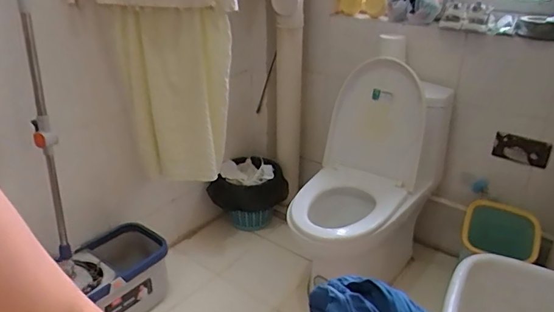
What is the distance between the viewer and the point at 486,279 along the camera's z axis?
1179 mm

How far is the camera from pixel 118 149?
5.190 ft

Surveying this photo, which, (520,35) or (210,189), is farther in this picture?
(210,189)

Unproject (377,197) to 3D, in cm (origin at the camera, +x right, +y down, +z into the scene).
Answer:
(36.5, 14.9, 158.1)

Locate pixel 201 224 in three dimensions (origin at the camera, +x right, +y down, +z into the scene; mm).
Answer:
(-365, 330, 2103)

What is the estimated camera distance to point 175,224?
196.0 cm

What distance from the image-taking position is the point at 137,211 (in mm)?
1669

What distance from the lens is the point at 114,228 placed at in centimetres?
166.4

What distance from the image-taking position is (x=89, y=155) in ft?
5.21

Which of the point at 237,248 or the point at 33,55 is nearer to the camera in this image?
the point at 33,55

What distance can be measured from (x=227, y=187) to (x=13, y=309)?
68.81 inches

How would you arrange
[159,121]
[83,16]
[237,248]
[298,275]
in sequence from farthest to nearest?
[237,248] → [298,275] → [159,121] → [83,16]

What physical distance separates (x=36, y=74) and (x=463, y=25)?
4.364ft

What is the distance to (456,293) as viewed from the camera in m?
1.20

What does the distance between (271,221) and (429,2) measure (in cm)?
125.9

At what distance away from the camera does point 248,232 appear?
6.886 ft

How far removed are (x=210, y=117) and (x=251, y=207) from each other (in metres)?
0.56

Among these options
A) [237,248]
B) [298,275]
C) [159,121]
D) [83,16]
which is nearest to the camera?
[83,16]

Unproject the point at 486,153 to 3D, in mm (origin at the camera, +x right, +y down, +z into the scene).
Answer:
(791, -8, 1647)

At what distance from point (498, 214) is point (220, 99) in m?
1.08

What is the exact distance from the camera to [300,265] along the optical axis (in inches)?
70.11

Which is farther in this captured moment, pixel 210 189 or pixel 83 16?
pixel 210 189

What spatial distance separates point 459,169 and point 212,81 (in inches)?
40.28
